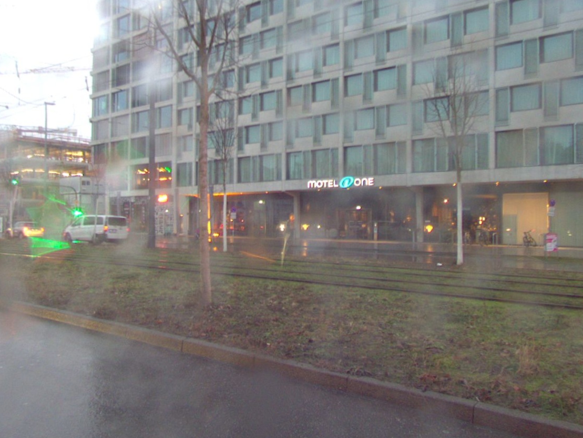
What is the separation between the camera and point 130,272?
42.0 feet

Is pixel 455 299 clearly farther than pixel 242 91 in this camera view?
Yes

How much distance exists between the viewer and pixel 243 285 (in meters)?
10.2

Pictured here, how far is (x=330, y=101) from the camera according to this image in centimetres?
4362

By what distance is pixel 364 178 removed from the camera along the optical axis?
137 feet

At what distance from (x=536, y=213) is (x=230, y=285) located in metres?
23.5

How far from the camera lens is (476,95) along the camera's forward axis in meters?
16.8

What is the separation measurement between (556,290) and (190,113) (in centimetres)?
4730

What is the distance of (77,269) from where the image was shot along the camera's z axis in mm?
13908

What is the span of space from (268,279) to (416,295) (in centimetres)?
348

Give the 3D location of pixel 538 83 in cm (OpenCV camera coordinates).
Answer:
(1560, -838, 3482)

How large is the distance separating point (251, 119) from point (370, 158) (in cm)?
1308

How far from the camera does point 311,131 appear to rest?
44.8 metres

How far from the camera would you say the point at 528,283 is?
11.3 meters

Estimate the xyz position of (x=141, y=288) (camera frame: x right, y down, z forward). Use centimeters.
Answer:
(-285, 129, 976)

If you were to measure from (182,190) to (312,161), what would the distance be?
631 inches

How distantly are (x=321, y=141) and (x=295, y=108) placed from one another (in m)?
4.00

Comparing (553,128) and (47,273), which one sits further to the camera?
(553,128)

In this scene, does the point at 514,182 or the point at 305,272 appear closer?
the point at 305,272

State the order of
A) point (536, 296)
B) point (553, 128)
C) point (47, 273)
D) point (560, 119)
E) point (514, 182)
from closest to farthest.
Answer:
point (536, 296) → point (47, 273) → point (553, 128) → point (560, 119) → point (514, 182)

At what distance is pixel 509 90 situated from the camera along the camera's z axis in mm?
35723

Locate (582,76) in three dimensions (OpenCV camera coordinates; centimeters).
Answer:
(1760, -844, 3362)

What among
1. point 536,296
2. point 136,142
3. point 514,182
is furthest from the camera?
point 136,142
